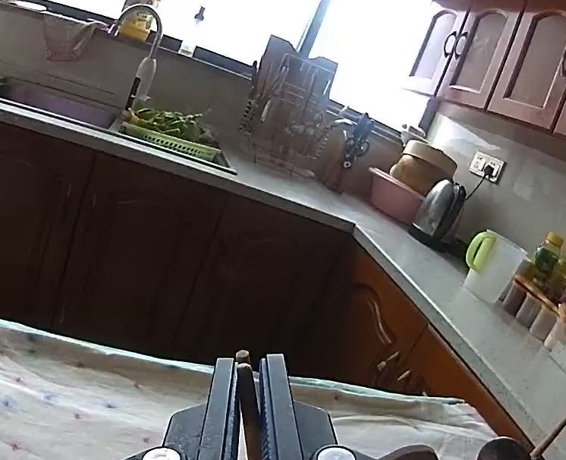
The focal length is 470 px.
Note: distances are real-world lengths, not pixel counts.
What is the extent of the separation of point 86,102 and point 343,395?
4.292ft

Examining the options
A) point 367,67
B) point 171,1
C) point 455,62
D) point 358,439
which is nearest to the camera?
point 358,439

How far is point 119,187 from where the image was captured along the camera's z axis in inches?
44.01

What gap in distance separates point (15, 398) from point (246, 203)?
91.3cm

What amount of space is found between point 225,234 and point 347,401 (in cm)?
75.6

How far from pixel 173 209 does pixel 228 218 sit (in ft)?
0.479

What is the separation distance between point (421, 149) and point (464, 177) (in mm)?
249

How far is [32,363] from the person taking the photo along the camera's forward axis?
1.252 ft

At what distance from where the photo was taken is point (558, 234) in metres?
1.209

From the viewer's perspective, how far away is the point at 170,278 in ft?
4.095

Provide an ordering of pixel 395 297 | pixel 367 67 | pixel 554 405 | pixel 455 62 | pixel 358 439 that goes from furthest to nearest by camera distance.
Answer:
1. pixel 367 67
2. pixel 455 62
3. pixel 395 297
4. pixel 554 405
5. pixel 358 439

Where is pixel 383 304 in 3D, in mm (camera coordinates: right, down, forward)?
(236, 172, 1068)

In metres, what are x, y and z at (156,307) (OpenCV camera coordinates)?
(-0.354, 0.216, 1.274)

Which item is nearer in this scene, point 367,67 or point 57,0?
point 57,0

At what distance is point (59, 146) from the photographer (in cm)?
103.9

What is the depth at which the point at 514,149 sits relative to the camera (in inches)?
60.65

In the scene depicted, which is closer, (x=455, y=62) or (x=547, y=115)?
(x=547, y=115)

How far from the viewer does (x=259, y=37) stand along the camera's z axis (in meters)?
1.772

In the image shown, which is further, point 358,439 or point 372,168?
point 372,168

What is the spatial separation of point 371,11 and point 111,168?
53.52 inches

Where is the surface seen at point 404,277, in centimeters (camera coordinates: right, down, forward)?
(27.2, 10.4, 102.2)

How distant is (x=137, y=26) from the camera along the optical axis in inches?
57.42

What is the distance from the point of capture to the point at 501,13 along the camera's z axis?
131.1 centimetres
